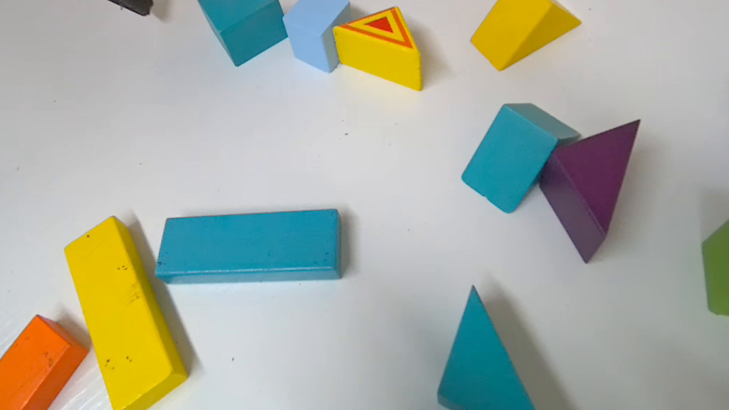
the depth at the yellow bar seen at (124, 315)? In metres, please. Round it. I'd say 0.23 m.
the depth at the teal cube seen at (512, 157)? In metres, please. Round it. I'd say 0.22 m.
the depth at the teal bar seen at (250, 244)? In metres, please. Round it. I'd say 0.23 m.
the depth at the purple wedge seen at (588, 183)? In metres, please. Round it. I'd say 0.20 m.
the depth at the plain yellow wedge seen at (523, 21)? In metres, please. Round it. I'd say 0.26 m.
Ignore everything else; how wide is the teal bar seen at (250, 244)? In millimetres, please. Roughly 31 mm.
